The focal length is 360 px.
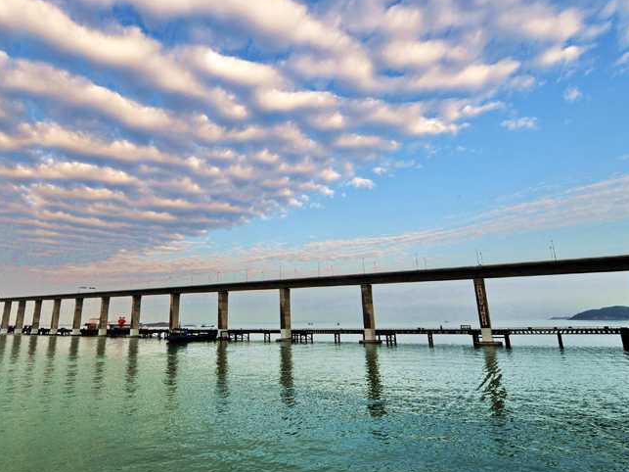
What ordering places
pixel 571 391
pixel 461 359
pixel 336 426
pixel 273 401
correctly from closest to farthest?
pixel 336 426 → pixel 273 401 → pixel 571 391 → pixel 461 359

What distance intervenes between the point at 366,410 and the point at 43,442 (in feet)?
55.7

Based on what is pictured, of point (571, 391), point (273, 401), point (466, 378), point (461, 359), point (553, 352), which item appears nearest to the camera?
point (273, 401)

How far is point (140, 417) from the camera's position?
18759 millimetres

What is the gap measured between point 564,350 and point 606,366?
31.2 metres

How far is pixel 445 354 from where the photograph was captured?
66.1m

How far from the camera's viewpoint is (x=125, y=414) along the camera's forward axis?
63.1 feet

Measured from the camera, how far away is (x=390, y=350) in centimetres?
7645

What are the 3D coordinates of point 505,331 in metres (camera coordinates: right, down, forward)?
(39.92, 21.04, 83.39)

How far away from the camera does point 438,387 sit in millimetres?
30729

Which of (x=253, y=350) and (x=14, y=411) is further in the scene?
(x=253, y=350)

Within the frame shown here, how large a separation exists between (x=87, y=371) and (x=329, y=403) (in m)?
30.1

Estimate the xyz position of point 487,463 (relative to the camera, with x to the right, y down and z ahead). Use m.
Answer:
(6.21, 8.50, 14.16)

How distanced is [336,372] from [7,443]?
30.8 meters

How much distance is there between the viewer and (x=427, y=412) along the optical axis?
71.5ft

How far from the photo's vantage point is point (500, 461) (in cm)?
1445

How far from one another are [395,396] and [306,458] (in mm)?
14608

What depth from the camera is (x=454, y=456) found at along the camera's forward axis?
14710 mm

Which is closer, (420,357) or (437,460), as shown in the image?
(437,460)

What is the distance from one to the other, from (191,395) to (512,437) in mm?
19971

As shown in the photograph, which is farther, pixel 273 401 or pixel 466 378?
pixel 466 378

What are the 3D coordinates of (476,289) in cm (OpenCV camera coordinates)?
(3477, 1227, 8479)

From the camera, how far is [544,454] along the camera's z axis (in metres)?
15.5
